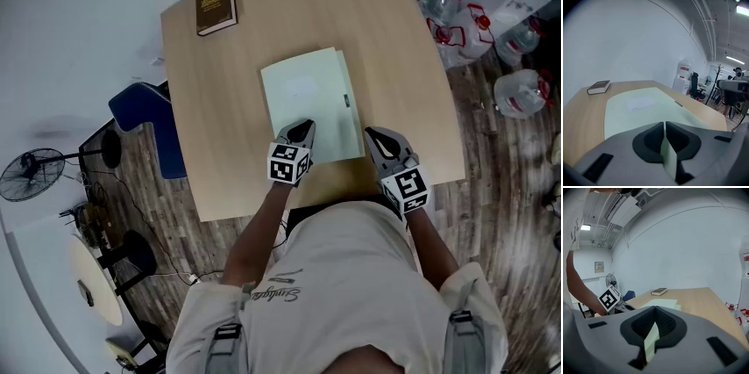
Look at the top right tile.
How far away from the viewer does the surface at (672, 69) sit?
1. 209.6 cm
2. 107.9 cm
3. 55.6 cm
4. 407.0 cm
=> 2
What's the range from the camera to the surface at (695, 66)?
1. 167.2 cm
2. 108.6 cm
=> 1
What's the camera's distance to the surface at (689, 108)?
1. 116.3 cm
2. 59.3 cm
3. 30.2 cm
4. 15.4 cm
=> 3
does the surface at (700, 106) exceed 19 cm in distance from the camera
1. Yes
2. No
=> 1
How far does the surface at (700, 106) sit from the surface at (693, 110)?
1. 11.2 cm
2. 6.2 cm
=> 1
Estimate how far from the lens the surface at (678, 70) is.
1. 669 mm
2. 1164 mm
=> 2
